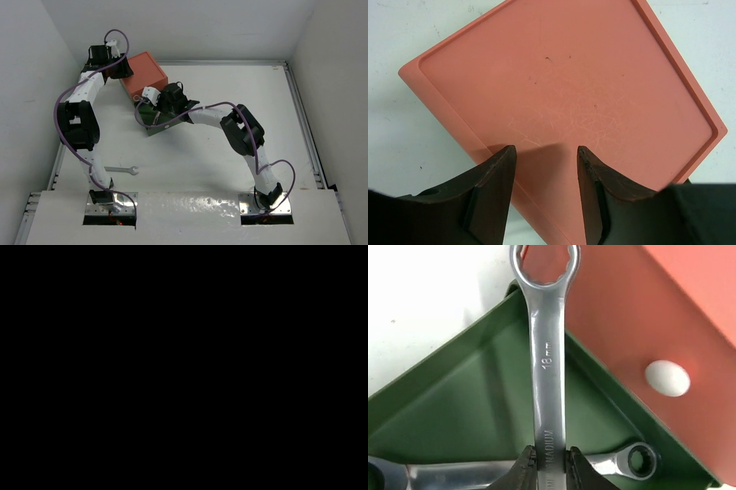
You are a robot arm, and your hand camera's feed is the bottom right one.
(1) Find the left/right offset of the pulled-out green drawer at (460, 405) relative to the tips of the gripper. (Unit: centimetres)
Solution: 6.5 left
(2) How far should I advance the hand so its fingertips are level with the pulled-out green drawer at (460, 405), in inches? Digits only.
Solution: 2.4
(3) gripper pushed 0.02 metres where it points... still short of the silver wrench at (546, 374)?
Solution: Nope
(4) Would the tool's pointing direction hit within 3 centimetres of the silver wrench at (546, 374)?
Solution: Nope
